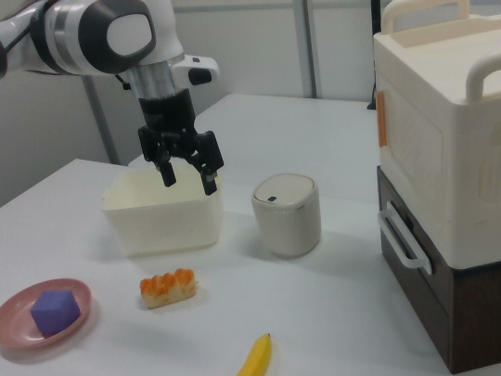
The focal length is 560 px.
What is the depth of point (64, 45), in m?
0.70
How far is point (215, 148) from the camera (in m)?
0.86
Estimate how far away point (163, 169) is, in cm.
93.1
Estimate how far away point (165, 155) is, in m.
0.91
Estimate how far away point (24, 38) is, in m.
0.73
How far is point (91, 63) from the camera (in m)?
0.70
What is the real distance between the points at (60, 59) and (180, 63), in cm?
15.9
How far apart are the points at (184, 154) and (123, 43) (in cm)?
20.5
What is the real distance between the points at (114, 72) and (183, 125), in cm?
14.2
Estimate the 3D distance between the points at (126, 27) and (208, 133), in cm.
19.7
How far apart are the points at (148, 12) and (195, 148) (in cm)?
21.2
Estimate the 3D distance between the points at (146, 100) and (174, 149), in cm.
8.2
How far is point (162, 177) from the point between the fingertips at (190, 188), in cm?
5.2
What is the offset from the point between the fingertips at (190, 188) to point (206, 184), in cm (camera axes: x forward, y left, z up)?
-4.2, -3.3, 0.5
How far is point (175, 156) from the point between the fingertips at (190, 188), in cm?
6.5
